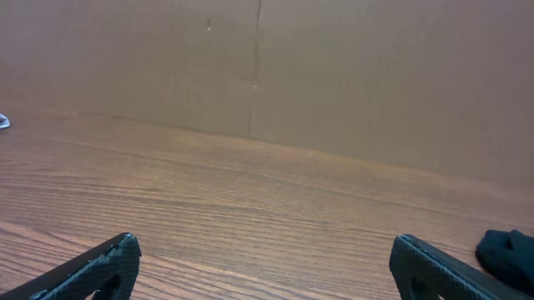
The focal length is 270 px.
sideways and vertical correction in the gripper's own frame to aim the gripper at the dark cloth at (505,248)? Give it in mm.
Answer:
right by 328, down by 206
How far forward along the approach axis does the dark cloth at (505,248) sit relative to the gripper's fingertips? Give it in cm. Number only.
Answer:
21
